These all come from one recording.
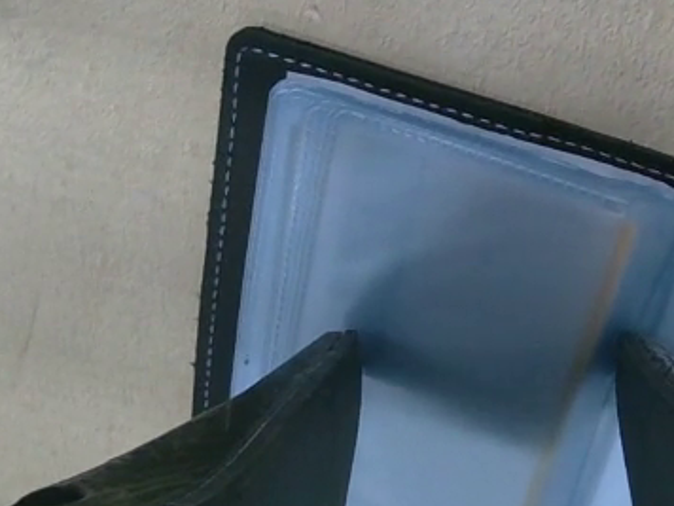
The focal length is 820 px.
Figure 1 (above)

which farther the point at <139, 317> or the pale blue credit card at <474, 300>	the point at <139, 317>
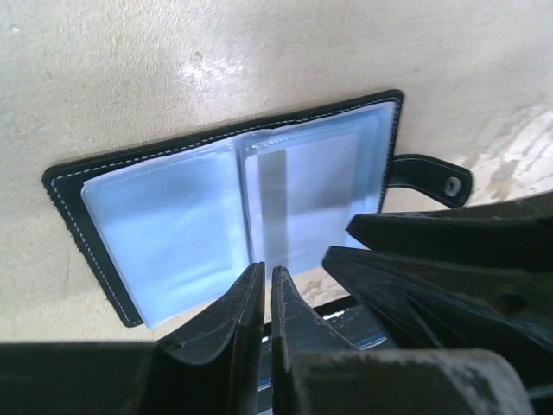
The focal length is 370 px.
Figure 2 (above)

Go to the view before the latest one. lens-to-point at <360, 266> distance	15 cm
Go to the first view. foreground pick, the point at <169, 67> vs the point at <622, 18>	the point at <622, 18>
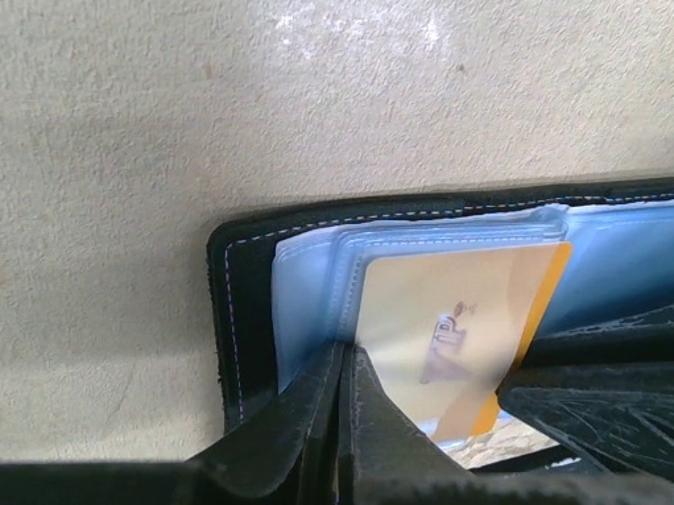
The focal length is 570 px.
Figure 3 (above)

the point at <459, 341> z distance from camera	16 cm
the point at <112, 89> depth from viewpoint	9 cm
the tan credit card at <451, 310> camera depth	15 cm
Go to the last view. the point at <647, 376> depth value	14 cm
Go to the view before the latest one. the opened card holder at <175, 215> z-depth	16 cm
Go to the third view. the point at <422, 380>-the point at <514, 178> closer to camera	the point at <514, 178>
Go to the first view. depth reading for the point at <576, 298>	13 cm
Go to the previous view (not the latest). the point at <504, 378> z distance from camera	3 cm
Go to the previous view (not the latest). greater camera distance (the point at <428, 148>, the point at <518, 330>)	the point at <428, 148>
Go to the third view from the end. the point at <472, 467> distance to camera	16 cm
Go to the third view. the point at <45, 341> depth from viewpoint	12 cm
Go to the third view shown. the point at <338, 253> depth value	13 cm
